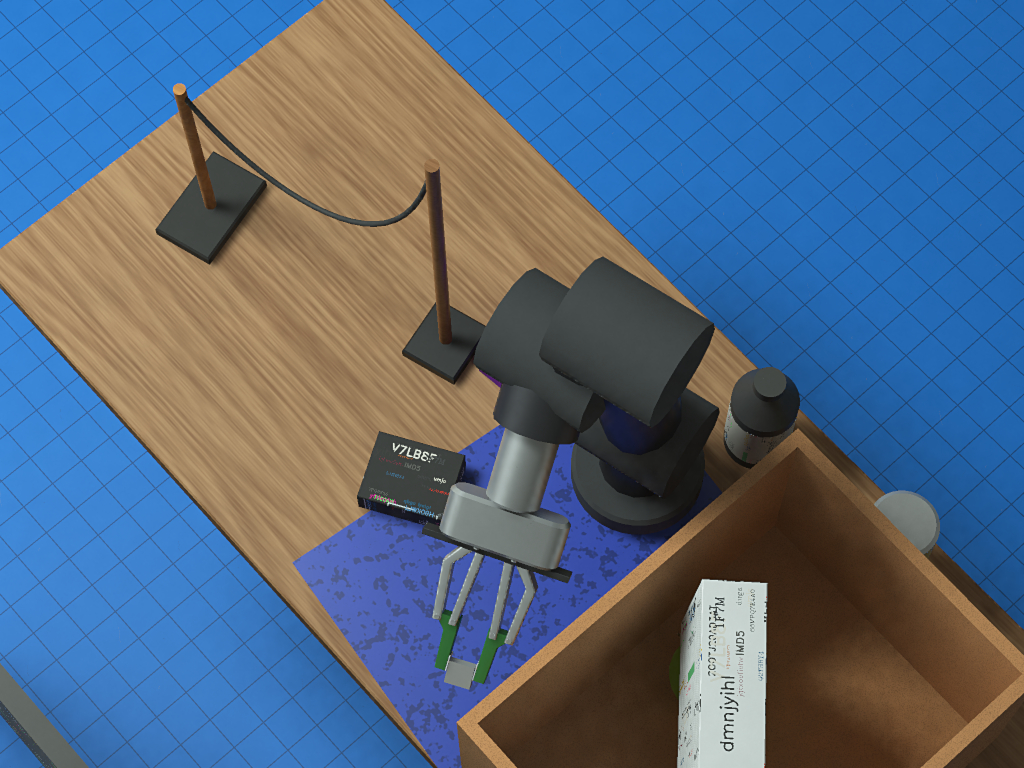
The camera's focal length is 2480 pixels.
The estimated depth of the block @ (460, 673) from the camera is 216 centimetres.
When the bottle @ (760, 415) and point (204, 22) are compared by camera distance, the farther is point (204, 22).
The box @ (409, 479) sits 238 centimetres from the camera.
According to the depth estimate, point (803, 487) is 224 centimetres from the camera.
